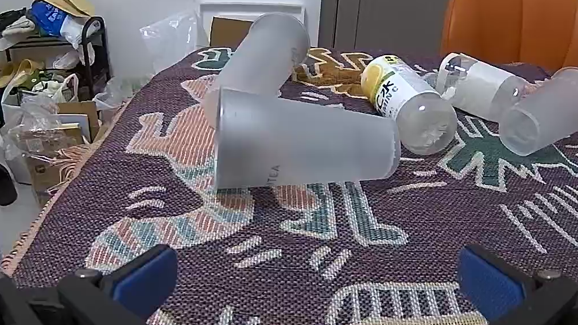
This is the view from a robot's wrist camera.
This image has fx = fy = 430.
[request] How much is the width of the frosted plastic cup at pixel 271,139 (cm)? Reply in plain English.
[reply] The span of the frosted plastic cup at pixel 271,139 from edge to edge is 6.4 centimetres.
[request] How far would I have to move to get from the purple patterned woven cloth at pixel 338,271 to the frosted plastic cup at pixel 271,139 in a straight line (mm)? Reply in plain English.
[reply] The distance from the purple patterned woven cloth at pixel 338,271 to the frosted plastic cup at pixel 271,139 is 107 millimetres.
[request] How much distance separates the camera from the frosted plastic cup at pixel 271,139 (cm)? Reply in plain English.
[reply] The camera is separated from the frosted plastic cup at pixel 271,139 by 31.5 centimetres.
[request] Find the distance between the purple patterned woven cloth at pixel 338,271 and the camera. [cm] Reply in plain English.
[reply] The range from the camera to the purple patterned woven cloth at pixel 338,271 is 28.4 centimetres.
